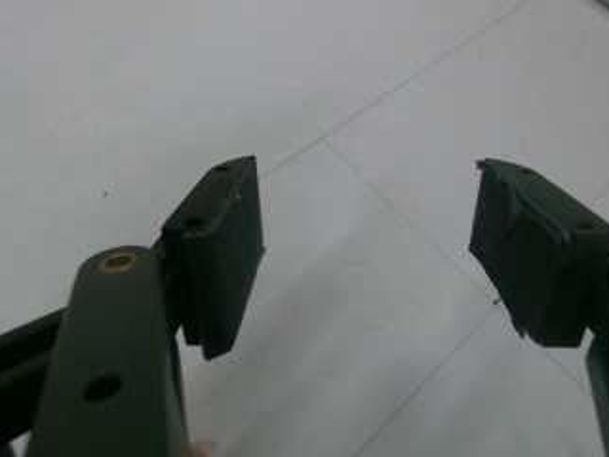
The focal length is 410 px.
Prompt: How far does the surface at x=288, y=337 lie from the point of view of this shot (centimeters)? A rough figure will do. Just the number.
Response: 13

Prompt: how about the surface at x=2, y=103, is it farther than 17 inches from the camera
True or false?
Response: false

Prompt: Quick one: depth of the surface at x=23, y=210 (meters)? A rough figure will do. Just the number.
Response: 0.16

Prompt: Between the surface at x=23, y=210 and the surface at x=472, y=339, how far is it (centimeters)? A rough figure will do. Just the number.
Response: 16

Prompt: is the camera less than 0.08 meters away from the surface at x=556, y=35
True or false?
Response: false

